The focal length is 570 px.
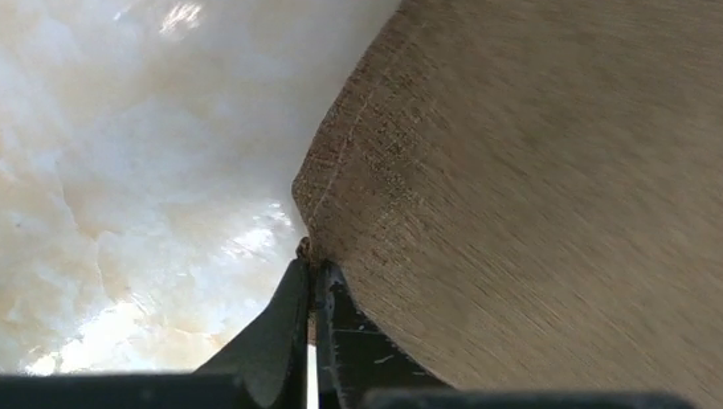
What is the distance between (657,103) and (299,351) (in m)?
0.126

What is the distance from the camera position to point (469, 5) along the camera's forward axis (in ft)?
0.471

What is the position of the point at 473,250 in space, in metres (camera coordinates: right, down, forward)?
(0.034, 0.014, 0.177)

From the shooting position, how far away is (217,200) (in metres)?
0.160

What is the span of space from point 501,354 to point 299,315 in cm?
11.1

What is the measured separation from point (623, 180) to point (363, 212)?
76 mm

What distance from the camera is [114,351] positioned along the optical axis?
0.183 meters

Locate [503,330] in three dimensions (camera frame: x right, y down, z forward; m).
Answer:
(0.046, 0.041, 0.192)

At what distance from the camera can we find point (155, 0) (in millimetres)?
131

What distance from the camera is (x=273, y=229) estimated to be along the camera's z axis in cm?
16.7

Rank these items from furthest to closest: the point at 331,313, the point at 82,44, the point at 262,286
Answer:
the point at 262,286 → the point at 82,44 → the point at 331,313

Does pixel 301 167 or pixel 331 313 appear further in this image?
pixel 301 167

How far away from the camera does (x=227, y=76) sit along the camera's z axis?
143 millimetres

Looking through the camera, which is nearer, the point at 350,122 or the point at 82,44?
the point at 82,44

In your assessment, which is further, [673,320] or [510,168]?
[673,320]

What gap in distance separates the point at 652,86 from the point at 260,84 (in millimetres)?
105

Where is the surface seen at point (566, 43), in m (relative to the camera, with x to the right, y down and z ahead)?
(0.052, -0.042, 0.151)

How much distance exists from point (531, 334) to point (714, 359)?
0.066 metres

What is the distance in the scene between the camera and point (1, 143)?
143 millimetres

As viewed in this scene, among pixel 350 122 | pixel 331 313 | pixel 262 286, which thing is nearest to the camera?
pixel 331 313

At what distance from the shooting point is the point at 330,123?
0.153 meters

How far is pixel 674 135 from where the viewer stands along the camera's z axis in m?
0.167

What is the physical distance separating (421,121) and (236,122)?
0.163 feet
